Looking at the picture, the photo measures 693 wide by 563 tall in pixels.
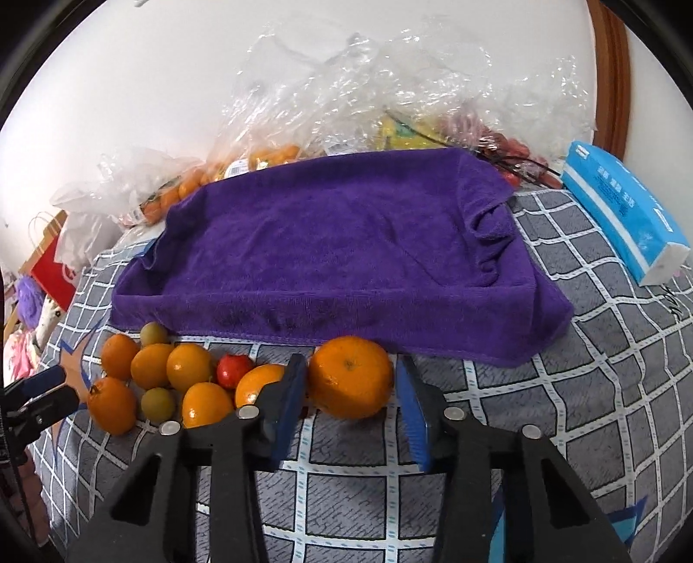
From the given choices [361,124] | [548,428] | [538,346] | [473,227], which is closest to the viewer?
[548,428]

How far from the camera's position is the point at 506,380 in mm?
119

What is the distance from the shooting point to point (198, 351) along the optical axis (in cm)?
14.0

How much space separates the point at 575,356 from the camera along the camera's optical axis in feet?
0.367

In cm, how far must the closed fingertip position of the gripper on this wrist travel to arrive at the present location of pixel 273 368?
4.1

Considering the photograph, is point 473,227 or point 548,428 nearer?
point 548,428

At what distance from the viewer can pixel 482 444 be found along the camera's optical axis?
60 millimetres

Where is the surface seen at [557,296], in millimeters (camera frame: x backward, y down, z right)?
(-133, 1, 131)

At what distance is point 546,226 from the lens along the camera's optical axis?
0.618 feet

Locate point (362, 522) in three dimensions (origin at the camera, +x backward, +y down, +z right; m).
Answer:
(-0.088, 0.102, 0.005)

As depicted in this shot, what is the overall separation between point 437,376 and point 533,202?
0.679ft

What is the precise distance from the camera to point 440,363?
0.135 metres

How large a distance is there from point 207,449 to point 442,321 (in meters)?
0.115

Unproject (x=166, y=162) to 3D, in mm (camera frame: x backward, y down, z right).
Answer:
(-309, -209, -293)

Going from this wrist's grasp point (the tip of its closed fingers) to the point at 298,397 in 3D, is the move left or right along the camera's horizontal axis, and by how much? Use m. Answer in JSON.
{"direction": "left", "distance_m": 0.022}

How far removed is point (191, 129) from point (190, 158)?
6.9 cm

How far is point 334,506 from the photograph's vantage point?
9.5cm

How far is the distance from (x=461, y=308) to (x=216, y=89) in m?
0.493

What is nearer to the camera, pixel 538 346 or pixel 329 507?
pixel 329 507

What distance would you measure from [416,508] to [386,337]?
0.090 metres

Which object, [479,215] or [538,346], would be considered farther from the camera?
[479,215]

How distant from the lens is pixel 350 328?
0.141m

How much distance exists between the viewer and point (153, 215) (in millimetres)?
349

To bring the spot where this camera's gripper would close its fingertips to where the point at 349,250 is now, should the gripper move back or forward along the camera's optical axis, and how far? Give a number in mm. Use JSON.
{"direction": "forward", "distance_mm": 76}

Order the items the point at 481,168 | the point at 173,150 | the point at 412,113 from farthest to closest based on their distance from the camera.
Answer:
1. the point at 173,150
2. the point at 412,113
3. the point at 481,168

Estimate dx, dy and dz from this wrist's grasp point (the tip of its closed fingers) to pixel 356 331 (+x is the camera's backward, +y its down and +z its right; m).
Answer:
(-0.013, -0.017, 0.001)

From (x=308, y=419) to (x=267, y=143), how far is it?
0.362m
